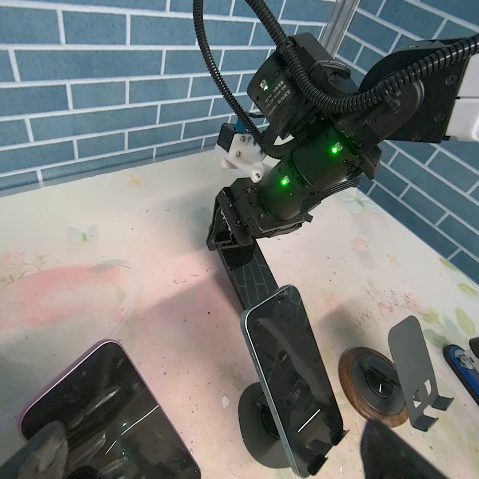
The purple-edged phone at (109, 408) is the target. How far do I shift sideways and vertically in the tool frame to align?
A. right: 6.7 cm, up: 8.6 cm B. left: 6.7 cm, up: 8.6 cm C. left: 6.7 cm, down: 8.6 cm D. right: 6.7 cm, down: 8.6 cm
C
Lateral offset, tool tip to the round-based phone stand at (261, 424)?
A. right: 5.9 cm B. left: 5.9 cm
A
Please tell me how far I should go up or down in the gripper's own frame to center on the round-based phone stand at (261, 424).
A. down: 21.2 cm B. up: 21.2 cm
A
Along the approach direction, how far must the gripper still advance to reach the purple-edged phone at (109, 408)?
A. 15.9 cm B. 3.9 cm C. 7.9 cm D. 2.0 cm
C
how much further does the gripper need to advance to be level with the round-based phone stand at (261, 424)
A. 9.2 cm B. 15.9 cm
B
